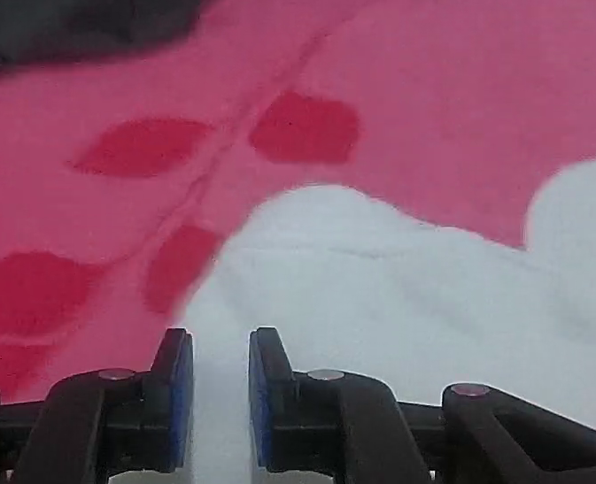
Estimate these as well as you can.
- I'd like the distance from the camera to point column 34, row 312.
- 21.7 cm
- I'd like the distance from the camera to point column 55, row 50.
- 31.2 cm
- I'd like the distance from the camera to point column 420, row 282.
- 19.0 cm
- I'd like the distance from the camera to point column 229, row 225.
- 24.4 cm
